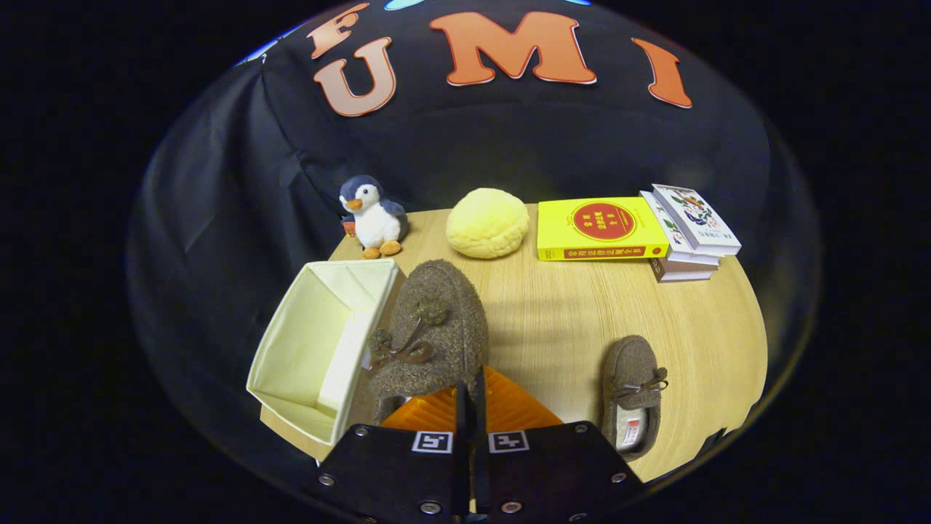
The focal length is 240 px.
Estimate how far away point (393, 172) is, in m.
0.70
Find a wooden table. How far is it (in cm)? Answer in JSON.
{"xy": [567, 313], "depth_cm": 37.6}
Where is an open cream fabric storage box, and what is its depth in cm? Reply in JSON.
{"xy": [305, 342], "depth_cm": 32.6}
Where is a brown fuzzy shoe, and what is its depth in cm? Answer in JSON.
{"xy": [435, 331], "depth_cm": 13.6}
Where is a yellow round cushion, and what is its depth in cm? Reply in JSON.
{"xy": [487, 222], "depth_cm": 42.5}
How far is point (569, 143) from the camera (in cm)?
49.3
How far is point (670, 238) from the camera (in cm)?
34.7
